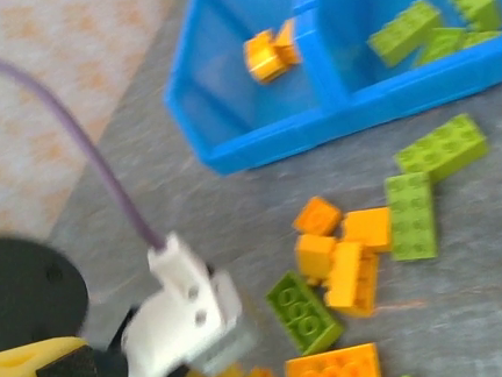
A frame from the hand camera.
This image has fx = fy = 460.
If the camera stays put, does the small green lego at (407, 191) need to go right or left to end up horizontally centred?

left

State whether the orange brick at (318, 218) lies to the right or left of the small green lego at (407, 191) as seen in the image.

left

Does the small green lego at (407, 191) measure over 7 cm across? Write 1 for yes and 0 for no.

0

